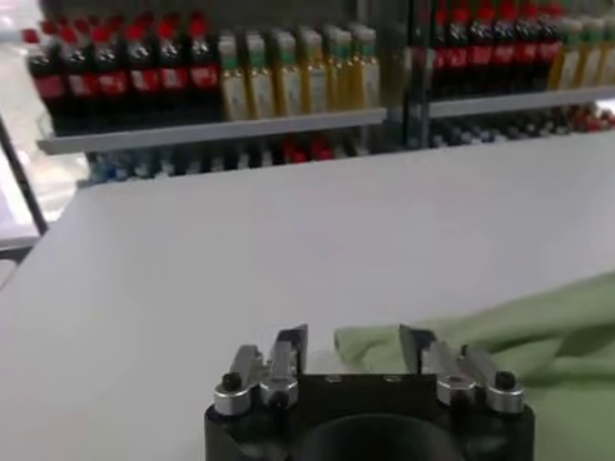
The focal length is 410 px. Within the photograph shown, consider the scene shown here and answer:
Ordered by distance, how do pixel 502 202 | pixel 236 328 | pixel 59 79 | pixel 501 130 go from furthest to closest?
pixel 501 130 → pixel 59 79 → pixel 502 202 → pixel 236 328

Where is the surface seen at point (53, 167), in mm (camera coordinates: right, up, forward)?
(-961, 239, 1614)

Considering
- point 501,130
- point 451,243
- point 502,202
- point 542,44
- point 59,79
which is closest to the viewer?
point 451,243

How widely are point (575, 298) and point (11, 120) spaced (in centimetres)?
183.2

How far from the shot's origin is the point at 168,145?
127.6 centimetres

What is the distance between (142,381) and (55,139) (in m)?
0.950

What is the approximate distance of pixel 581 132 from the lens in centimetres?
132.4

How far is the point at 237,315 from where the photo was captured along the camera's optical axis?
35.3 cm

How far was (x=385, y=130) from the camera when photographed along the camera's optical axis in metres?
1.174

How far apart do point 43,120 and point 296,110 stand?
62.7 cm

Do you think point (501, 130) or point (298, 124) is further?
point (501, 130)

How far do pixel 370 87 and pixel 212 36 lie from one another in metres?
0.422

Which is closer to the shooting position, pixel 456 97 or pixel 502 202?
pixel 502 202

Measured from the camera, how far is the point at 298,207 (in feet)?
1.680

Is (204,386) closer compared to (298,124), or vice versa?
(204,386)

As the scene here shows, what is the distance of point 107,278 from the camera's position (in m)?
0.409

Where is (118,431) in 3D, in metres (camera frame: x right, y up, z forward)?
(-0.120, -0.128, 0.266)

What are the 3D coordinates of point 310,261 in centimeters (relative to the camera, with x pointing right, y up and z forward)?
(0.3, -3.1, 41.4)

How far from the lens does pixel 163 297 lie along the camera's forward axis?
14.93 inches

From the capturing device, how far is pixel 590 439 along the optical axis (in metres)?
0.231

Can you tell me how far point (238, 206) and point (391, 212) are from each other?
18.9 cm

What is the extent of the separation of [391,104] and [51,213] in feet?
4.678

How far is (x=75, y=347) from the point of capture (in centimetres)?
33.1
